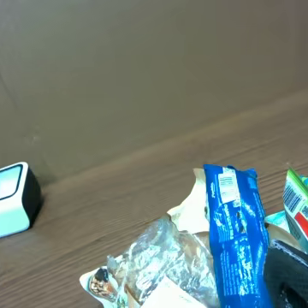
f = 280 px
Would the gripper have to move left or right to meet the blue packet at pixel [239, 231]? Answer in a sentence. Relative to the gripper, the blue packet at pixel [239, 231] is on the right.
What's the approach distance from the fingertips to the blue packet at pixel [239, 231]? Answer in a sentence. Depth-wise, along the approach, the blue packet at pixel [239, 231] lies in front of the fingers by 122 millimetres.
